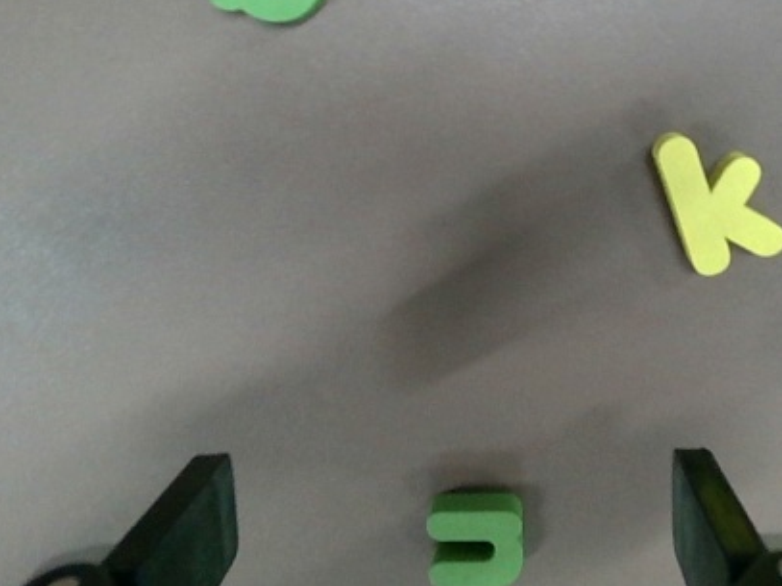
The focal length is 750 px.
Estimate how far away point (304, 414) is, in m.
0.18
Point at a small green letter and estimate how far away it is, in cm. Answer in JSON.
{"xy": [477, 537], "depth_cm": 18.4}
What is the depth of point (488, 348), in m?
0.18
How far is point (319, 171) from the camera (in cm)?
17.2
